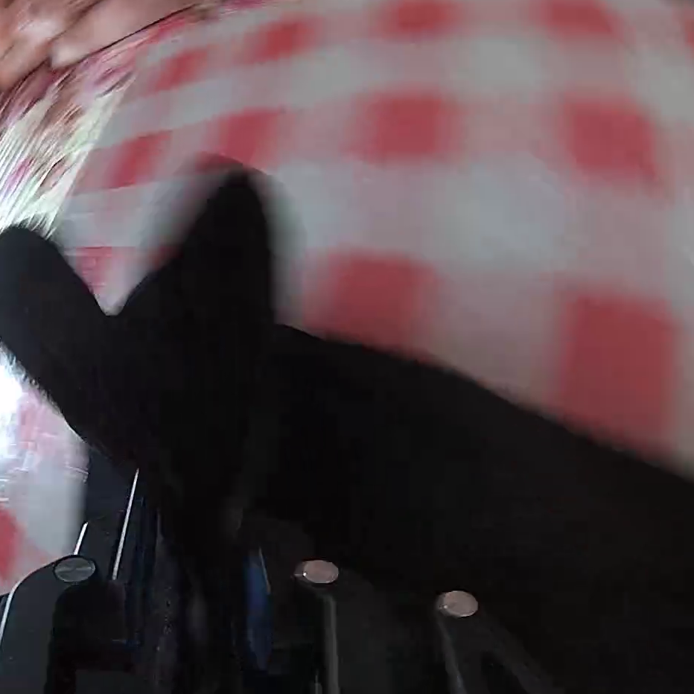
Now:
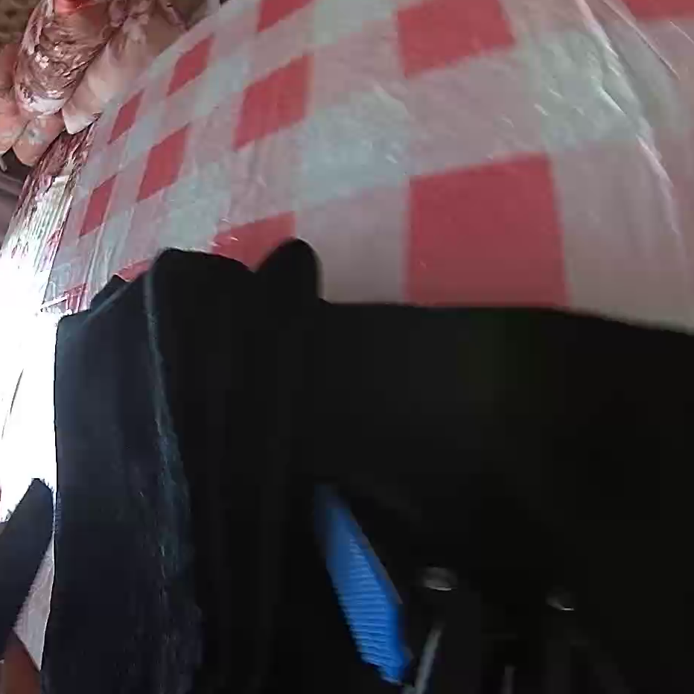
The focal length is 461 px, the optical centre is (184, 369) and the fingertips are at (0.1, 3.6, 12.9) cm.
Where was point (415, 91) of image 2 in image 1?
[570, 186]
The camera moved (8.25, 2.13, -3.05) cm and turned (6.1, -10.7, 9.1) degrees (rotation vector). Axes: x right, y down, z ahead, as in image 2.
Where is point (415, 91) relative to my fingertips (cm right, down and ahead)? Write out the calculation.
Match in image 1: (570, 186)
Lens distortion: too large to triangulate
Depth by eye ≈ 14.9 cm
Right of the camera ≈ 9.8 cm
Down from the camera ≈ -11.7 cm
Offset = (right, down, depth) - fingertips = (9.8, -11.7, 14.9) - (0.1, 3.6, 12.9) = (9.7, -15.3, 2.0) cm
Between the fingers? no
